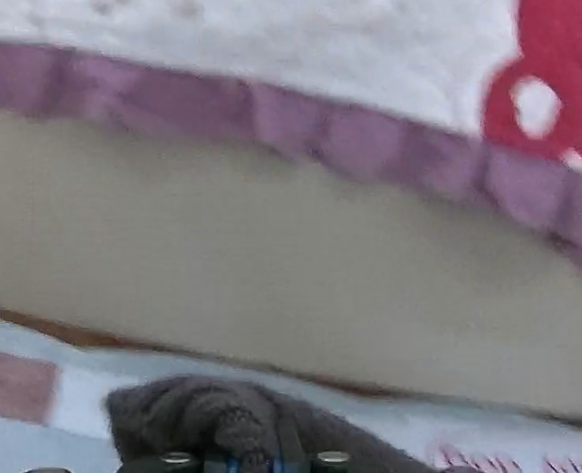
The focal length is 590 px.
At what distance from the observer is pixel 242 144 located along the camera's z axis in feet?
1.393

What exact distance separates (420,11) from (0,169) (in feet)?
1.072

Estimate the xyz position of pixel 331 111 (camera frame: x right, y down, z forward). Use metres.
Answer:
(0.029, -0.090, 0.421)

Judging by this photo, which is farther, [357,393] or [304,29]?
[357,393]

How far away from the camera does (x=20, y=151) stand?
0.401 metres

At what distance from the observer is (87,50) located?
381 mm

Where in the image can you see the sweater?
[193,411]

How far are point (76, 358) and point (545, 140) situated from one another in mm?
382

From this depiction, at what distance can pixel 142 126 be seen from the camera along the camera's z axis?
1.338 ft

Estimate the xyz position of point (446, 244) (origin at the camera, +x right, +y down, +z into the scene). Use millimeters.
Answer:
(126, 5, 473)

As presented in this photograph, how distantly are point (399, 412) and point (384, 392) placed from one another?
1.23 inches

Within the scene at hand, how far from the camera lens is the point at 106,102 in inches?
15.63

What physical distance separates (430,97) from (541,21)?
11.3 cm

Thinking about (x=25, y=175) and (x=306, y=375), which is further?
(x=306, y=375)

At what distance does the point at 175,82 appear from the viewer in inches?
15.71

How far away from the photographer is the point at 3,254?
0.426 metres

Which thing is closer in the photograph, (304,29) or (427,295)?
(304,29)

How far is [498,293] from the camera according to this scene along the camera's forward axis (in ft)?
1.628
